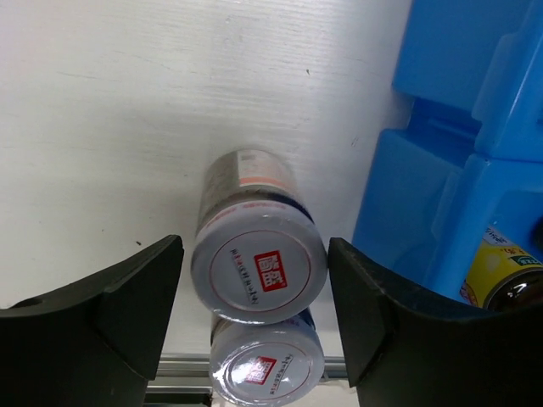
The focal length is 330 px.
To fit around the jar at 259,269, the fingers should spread 2.2 inches.
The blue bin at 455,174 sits 5.1 inches from the camera.
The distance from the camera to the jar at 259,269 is 5.6 inches.
